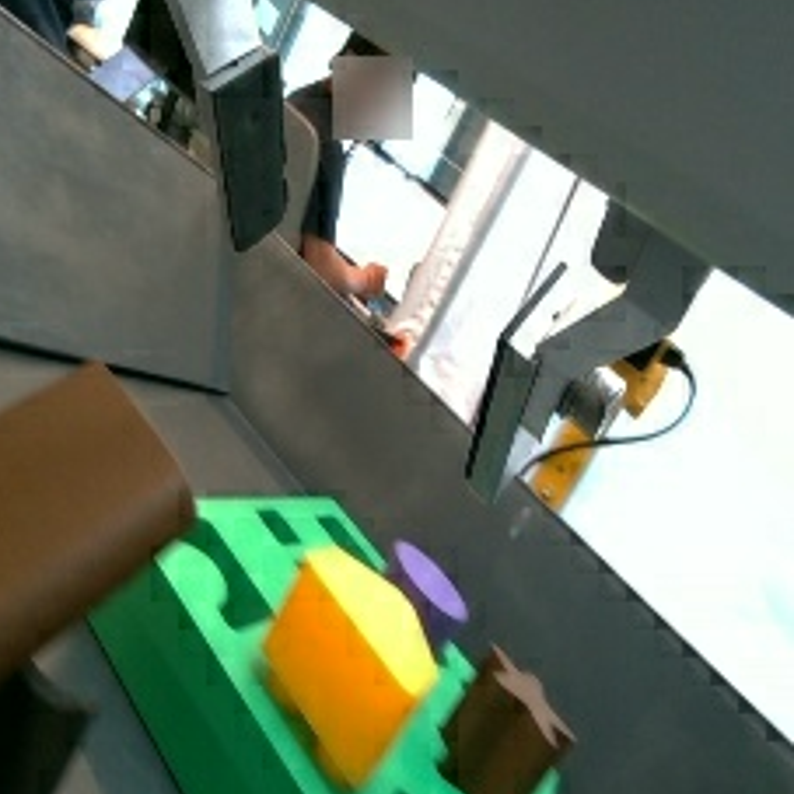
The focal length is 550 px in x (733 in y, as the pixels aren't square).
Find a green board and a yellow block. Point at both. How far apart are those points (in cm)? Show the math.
Green board: at (187, 634), depth ≈ 24.5 cm
Yellow block: at (344, 648), depth ≈ 22.2 cm
Gap in the image plane ≈ 7.1 cm
Depth gap = 24.5 − 22.2 = 2.3 cm
Total distance = √(gap in the image plane² + depth gap²) = √(7.1² + 2.3²) = 7.5 cm
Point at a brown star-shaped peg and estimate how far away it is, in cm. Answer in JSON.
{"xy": [501, 736], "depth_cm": 27.9}
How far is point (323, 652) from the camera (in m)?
0.23
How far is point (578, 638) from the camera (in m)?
0.49
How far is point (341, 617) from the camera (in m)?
0.22
